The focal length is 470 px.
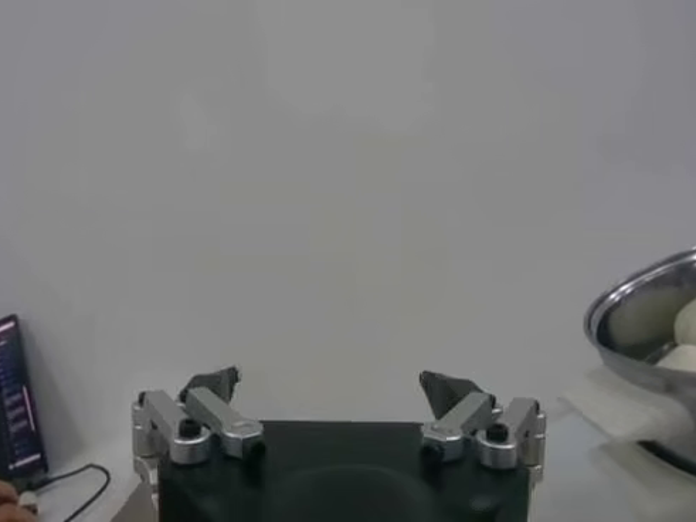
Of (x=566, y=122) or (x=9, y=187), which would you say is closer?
(x=566, y=122)

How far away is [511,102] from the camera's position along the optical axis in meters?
0.638

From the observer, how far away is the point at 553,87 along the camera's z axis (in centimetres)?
63.0

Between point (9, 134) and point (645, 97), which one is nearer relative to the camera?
point (645, 97)

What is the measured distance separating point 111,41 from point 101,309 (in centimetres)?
40.7

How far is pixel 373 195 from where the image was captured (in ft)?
2.189

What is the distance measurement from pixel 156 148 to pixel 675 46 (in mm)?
703

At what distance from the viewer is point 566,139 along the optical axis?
2.095ft

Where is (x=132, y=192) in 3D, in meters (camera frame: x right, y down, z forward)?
(-0.330, -0.105, 0.689)

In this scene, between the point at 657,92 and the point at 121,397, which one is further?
the point at 121,397

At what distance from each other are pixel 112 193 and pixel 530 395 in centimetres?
68.7

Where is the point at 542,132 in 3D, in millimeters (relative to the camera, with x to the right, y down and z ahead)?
(257, -170, 640)

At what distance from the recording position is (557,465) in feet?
1.918

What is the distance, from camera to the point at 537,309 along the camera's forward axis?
669 mm

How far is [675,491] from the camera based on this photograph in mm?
317

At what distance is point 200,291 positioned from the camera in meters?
0.696

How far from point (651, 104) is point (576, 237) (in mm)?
188

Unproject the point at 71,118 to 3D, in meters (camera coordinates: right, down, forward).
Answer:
(-0.425, -0.219, 0.683)

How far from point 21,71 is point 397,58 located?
0.572 meters

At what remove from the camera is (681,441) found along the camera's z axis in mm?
307

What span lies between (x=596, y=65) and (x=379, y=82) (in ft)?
0.908
